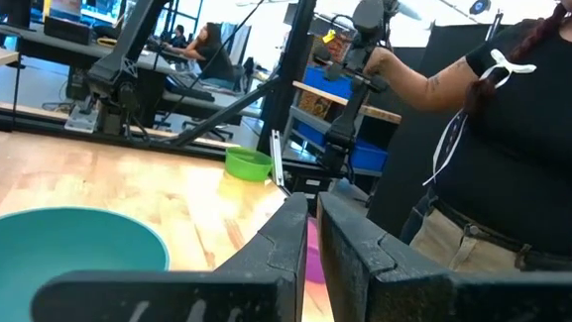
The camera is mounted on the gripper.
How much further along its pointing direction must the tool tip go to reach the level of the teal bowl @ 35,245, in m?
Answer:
about 0.144 m
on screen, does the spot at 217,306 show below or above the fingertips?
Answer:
below
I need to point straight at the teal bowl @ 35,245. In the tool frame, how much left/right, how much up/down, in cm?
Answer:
23.6 cm left; 11.8 cm down
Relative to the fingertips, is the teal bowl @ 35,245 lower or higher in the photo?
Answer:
lower
